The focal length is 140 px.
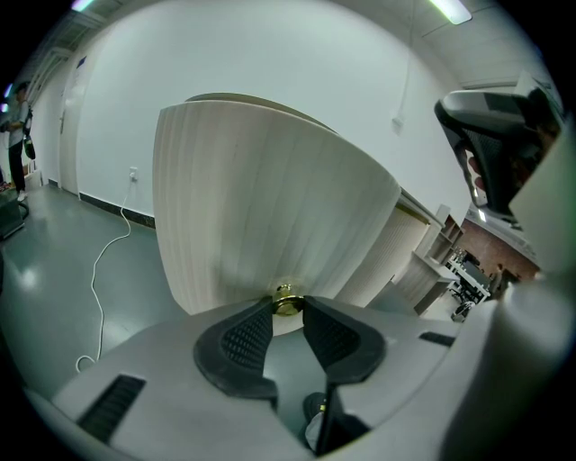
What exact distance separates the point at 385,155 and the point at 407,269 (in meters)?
1.275

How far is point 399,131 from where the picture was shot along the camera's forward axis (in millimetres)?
676

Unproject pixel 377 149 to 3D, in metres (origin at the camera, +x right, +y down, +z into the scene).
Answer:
(0.613, -0.553, 0.744)

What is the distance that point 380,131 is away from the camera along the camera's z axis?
27.00 inches

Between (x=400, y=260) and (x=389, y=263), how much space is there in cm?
8.0

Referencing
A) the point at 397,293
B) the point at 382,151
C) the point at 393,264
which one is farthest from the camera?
the point at 397,293

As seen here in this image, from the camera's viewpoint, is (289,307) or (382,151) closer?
(289,307)

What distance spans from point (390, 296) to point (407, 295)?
23.1 cm

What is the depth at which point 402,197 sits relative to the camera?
14.18 inches

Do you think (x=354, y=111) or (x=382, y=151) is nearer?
(x=354, y=111)

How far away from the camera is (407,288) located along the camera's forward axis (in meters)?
1.131

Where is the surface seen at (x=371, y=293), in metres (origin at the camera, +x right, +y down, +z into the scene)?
(0.478, 0.362, 0.662)

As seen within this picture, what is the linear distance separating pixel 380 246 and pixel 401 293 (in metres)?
1.131

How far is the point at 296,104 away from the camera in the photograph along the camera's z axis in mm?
619

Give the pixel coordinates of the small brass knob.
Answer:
(286,296)

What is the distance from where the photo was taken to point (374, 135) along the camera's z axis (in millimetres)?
701

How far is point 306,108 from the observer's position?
0.631m

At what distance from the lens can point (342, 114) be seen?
0.648 meters
